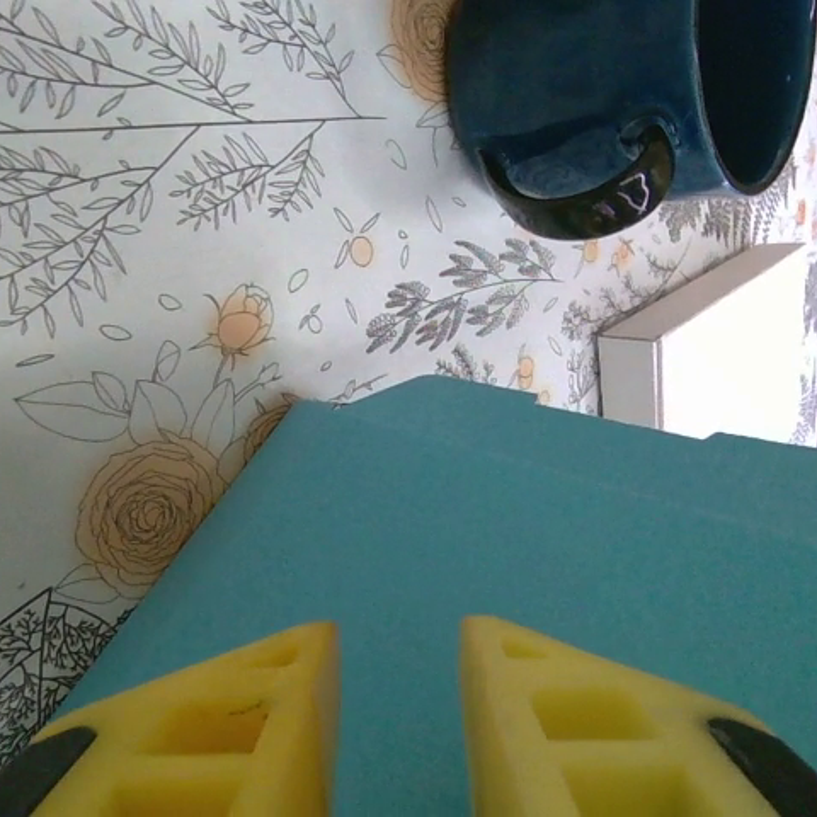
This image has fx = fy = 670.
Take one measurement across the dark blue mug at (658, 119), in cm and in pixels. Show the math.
Real size ≈ 11.2 cm
Endpoints: (453, 119), (800, 119)
Apparent size = 800 − 453 = 347 px
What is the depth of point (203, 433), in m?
0.178
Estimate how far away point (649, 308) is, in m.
0.327
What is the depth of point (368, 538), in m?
0.147
